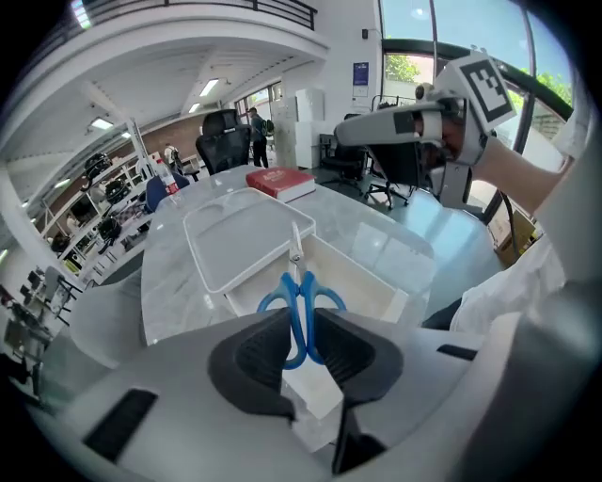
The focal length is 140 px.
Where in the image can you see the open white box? (350, 281)
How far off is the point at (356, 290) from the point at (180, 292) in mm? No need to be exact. 347mm
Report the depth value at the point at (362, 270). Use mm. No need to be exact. 195mm
